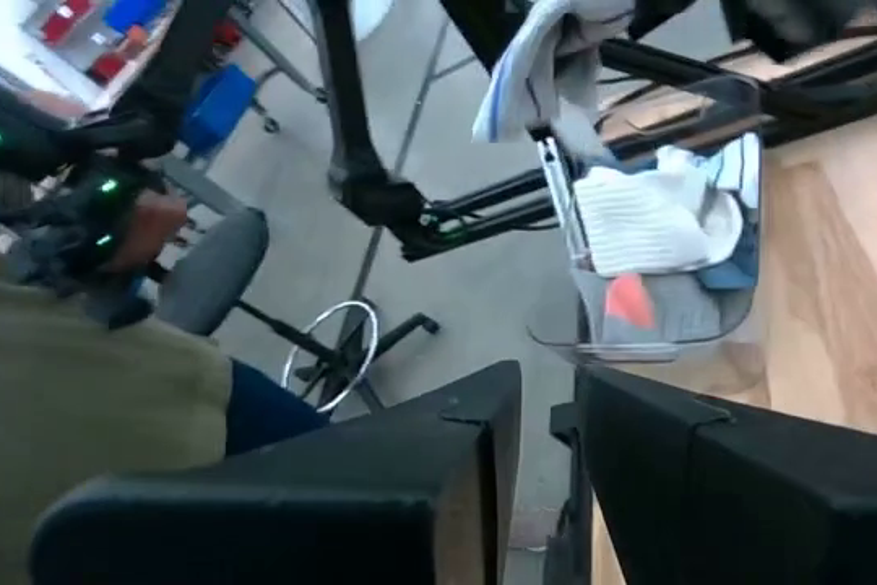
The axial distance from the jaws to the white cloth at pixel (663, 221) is 30.8 centimetres.
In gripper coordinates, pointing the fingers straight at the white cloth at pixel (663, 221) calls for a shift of 11.6 centimetres right and 3.5 centimetres down.
